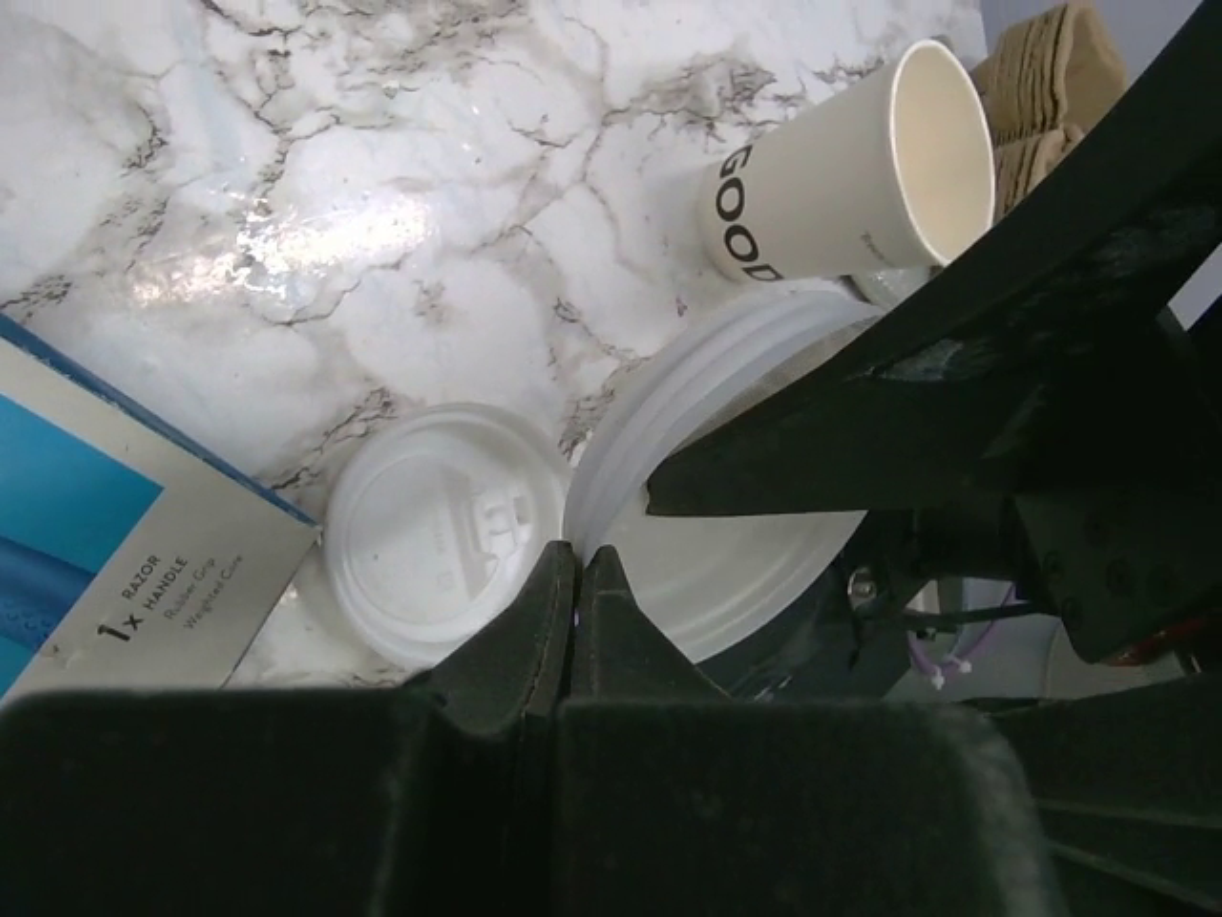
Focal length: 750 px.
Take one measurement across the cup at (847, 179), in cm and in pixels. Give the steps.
Actual size ≈ 7.6 cm
Opposite edges: (806, 111), (899, 266)
Apparent size = √((899 - 806)² + (266 - 111)²) = 181 px
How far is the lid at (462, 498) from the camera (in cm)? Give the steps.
Actual size ≈ 9.1 cm
Opposite edges: (348, 613), (533, 428)
Apparent size = √((533 - 348)² + (613 - 428)²) = 262 px
Distance from the camera = focal length · actual size / apparent size = 750 · 9.1 / 262 = 26.0 cm
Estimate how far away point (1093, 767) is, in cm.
8.5
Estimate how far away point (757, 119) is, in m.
0.393
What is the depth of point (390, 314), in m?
0.260
